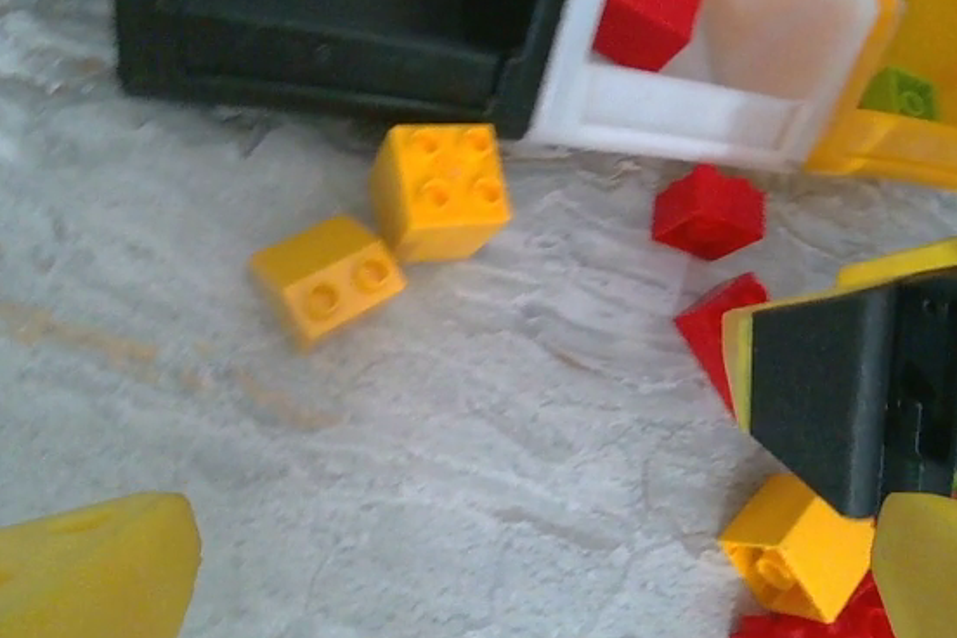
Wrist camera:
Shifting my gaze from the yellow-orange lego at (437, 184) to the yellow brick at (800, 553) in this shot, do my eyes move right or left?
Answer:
right
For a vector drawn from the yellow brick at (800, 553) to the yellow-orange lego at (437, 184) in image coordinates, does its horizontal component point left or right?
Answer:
left
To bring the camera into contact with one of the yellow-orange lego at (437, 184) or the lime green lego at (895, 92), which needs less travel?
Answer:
the yellow-orange lego
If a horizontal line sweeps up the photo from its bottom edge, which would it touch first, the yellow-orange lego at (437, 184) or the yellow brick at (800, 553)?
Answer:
the yellow brick
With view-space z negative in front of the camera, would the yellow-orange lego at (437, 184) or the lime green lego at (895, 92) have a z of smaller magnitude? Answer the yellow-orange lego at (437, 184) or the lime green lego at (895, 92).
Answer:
the yellow-orange lego
